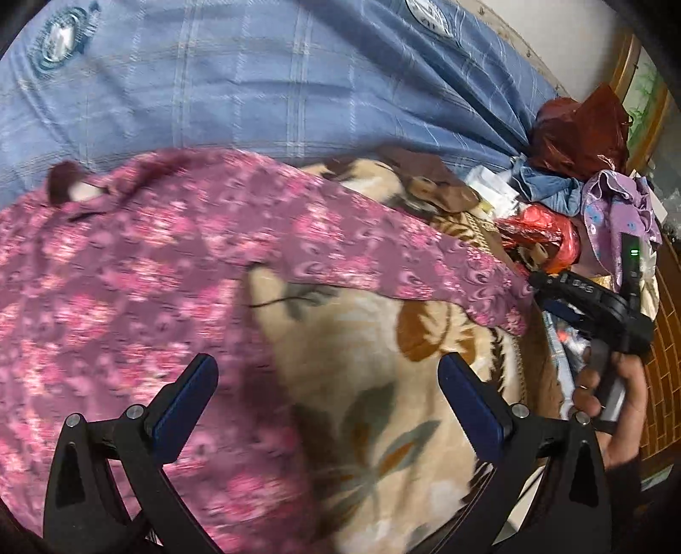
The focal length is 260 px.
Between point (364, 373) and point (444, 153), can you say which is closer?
point (364, 373)

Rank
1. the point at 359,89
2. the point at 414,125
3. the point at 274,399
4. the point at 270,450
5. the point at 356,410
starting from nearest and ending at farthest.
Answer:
1. the point at 270,450
2. the point at 274,399
3. the point at 356,410
4. the point at 359,89
5. the point at 414,125

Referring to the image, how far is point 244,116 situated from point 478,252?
367 millimetres

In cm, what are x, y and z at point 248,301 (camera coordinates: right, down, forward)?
(-7.2, 2.0, 22.9)

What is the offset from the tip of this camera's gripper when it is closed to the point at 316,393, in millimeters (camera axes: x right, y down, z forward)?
(-9, 56, 66)

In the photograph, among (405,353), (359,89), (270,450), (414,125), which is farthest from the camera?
(414,125)

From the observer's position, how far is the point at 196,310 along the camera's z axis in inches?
8.33

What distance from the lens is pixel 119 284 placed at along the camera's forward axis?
203 millimetres

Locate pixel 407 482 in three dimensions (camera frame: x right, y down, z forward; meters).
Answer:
(0.070, 0.179, 0.171)

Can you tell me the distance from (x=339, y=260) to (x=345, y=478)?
20.6 cm

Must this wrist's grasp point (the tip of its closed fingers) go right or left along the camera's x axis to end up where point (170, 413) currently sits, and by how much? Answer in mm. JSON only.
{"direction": "left", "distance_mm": 51}

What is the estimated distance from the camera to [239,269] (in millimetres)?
238

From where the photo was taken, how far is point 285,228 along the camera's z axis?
27.5 cm

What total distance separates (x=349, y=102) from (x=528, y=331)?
0.421 meters

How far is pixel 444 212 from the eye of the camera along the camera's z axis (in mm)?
350

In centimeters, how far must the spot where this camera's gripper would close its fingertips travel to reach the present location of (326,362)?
8.8

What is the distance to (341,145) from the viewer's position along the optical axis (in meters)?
0.338

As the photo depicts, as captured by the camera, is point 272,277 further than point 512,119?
No

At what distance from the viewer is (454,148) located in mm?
395

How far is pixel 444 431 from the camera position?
19.4 cm

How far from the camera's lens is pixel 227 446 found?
155mm

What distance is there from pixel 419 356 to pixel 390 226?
0.532 feet

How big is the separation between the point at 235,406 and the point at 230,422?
1.4cm

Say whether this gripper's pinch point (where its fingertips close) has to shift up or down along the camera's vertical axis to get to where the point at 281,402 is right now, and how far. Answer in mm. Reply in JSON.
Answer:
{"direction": "down", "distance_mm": 54}

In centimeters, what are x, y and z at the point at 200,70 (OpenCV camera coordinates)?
(-16.8, -27.2, 23.0)

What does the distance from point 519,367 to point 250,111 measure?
1.622 feet

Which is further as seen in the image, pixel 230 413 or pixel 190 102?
pixel 190 102
